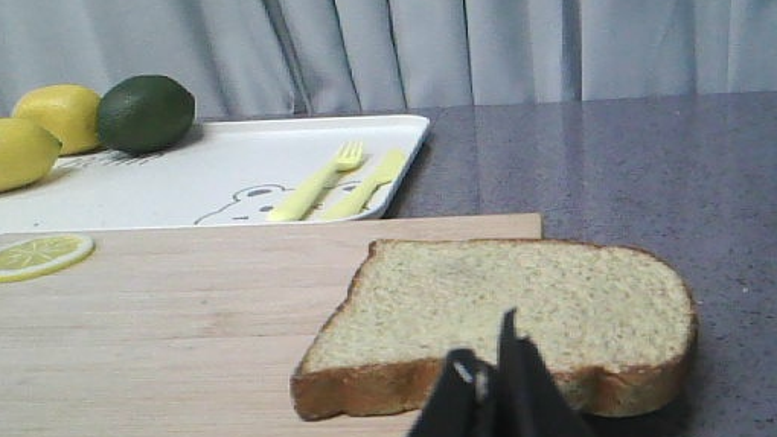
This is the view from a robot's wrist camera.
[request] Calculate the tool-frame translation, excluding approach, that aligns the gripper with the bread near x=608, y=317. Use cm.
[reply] The gripper should go 4.5 cm to the right and 7.1 cm down.
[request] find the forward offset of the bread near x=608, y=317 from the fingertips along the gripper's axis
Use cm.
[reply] The bread near x=608, y=317: 15.2 cm.
